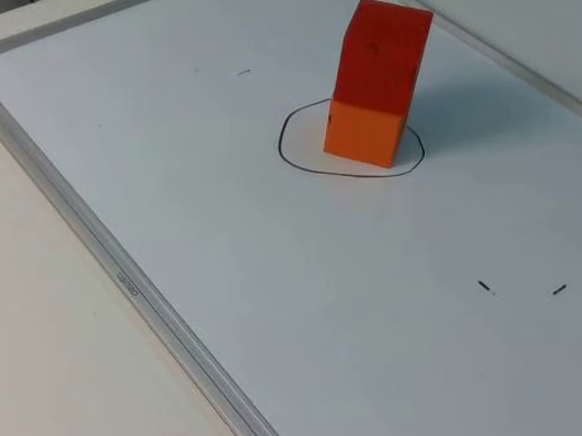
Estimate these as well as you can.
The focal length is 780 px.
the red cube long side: 4 inches
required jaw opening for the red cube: 2 inches
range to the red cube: 20 inches
